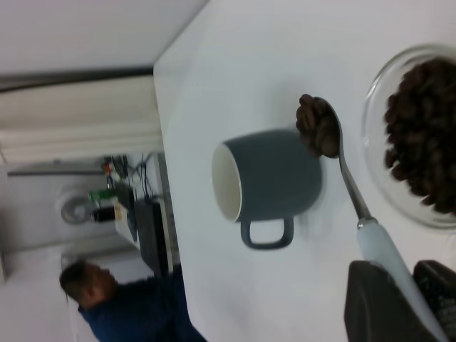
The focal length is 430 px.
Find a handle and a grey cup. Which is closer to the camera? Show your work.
Handle: at (288, 227), depth ≈ 44.8 cm
Grey cup: at (266, 177), depth ≈ 38.8 cm
Compare the depths: 38.8 < 44.8
Closer to the camera: grey cup
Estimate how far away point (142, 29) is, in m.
0.70
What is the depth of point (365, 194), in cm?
36.5
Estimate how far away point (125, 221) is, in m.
2.26
